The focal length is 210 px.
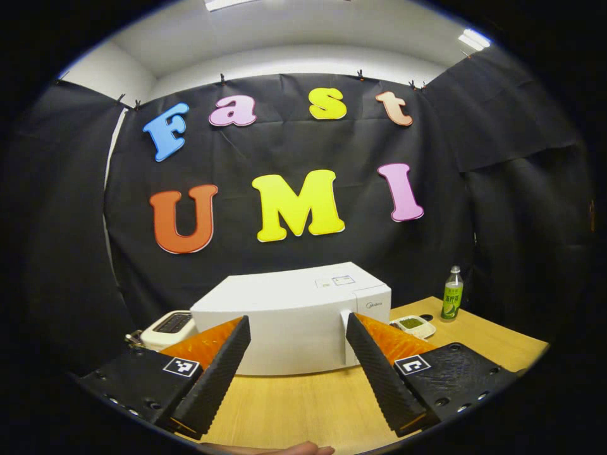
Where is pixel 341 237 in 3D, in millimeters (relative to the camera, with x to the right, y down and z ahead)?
(150, 43, 778)

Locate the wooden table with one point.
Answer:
[303,398]

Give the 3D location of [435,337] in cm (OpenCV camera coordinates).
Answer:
(37.6, 34.9, 39.6)

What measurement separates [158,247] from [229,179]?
43.6cm

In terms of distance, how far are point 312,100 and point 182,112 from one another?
664mm

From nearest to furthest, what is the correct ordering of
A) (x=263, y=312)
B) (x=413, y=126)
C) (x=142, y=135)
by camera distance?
(x=263, y=312) → (x=142, y=135) → (x=413, y=126)

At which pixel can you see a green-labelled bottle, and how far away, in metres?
[453, 302], 0.439 metres

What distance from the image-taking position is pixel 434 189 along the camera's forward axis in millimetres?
808

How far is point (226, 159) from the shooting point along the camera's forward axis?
76.7 centimetres

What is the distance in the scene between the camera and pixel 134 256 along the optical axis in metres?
0.63

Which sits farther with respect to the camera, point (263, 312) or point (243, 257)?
point (243, 257)

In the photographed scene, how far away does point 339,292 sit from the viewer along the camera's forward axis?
0.36m

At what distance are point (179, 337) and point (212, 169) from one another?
711 millimetres

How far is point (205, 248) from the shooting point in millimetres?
716

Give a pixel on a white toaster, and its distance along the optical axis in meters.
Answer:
[170,323], 0.378 meters

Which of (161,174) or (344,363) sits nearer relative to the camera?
(344,363)

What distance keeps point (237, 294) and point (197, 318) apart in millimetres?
114

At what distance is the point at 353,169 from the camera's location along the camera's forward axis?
801 mm

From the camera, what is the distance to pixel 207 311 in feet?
1.02

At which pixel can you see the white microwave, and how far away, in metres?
(290, 316), 0.323 metres

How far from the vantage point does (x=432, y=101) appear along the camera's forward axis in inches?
31.55
